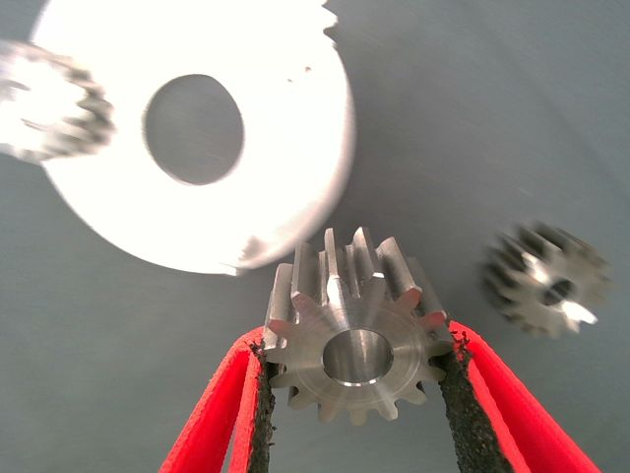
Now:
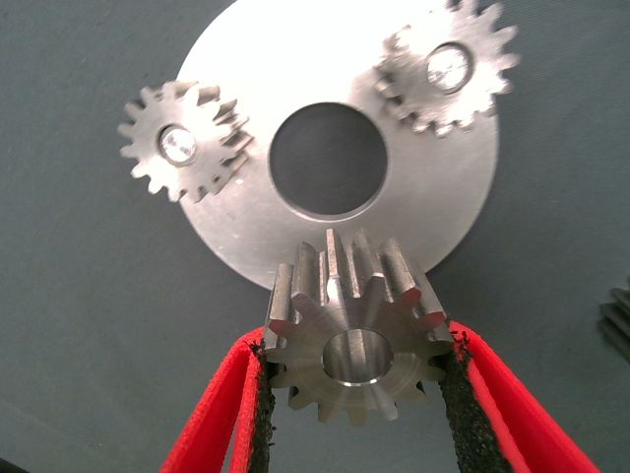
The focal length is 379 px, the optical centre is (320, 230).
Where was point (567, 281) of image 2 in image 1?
[442, 237]
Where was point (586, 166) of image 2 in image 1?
[435, 122]
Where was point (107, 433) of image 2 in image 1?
[8, 438]
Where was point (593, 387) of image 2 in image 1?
hidden
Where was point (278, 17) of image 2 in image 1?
out of view
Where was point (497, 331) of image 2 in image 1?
hidden
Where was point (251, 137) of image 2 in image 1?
[111, 107]
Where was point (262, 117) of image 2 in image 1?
[121, 89]
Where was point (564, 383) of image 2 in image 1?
hidden
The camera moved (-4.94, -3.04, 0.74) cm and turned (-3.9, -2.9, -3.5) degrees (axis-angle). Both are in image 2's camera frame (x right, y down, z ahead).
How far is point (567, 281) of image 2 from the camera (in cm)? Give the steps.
In image 1: (442, 237)
Lens distortion: small
Corrected for the turn = (442, 237) rotated by (3.9, 2.9, 3.5) degrees = (464, 219)
Disparity in x = 464 - 567 = -103 px
Pixels from centre = 464 - 320 = 144 px
Depth = (focal length × move right - pixels from centre × move ahead) / disparity = (379 × (-4.94) - 144 × 0.74) / (-103) = (-1872.26 - 106.56) / (-103) = -1978.82 / (-103) = 19.2 cm
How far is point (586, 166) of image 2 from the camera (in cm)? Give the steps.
In image 1: (435, 122)
Lens distortion: small
Corrected for the turn = (435, 122) rotated by (3.9, 2.9, 3.5) degrees = (467, 100)
Disparity in x = 467 - 586 = -119 px
Pixels from centre = 467 - 320 = 147 px
Depth = (focal length × move right - pixels from centre × move ahead) / disparity = (379 × (-4.94) - 147 × 0.74) / (-119) = (-1872.26 - 108.78) / (-119) = -1981.04 / (-119) = 16.6 cm
